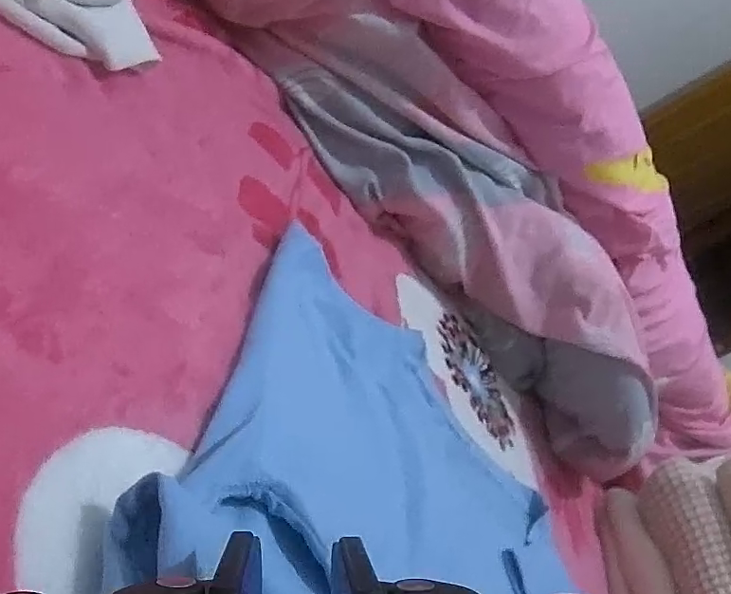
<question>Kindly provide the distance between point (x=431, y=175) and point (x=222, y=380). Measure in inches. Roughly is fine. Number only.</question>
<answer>15</answer>
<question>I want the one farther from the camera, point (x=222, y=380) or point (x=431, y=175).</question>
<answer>point (x=431, y=175)</answer>
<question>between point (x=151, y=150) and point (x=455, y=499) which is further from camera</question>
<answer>point (x=455, y=499)</answer>
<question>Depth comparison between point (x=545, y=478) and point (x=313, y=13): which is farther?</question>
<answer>point (x=545, y=478)</answer>
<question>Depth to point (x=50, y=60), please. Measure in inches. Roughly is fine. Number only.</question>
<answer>11</answer>
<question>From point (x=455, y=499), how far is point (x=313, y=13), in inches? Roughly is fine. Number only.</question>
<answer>14</answer>
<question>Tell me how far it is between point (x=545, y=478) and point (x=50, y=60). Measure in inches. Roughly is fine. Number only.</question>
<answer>23</answer>
